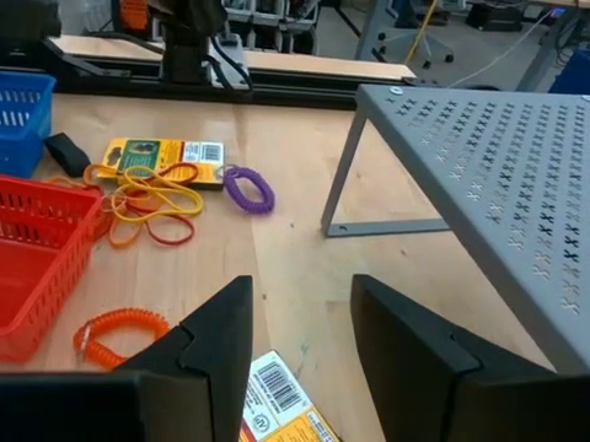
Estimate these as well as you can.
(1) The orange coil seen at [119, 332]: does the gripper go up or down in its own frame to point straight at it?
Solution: down
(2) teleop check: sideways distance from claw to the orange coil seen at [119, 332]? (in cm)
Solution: 10.5 left
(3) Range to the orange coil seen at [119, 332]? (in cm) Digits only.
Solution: 26.2
